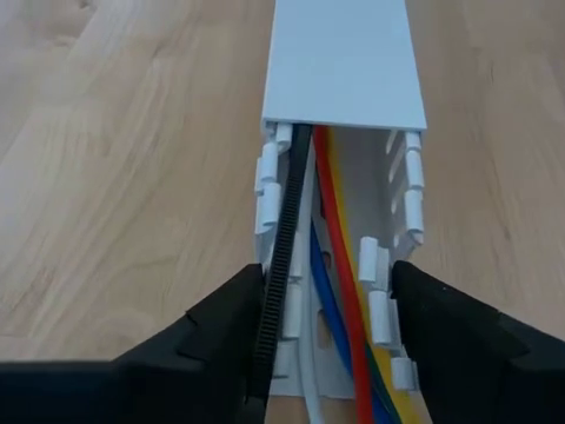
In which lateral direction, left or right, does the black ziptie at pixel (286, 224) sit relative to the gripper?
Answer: left
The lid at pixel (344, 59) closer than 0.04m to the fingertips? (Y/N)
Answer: N.
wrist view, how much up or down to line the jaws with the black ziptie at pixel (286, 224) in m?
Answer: up by 0.019
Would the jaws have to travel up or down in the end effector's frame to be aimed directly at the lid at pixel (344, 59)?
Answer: up
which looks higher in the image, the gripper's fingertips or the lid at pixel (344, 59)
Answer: The lid at pixel (344, 59).
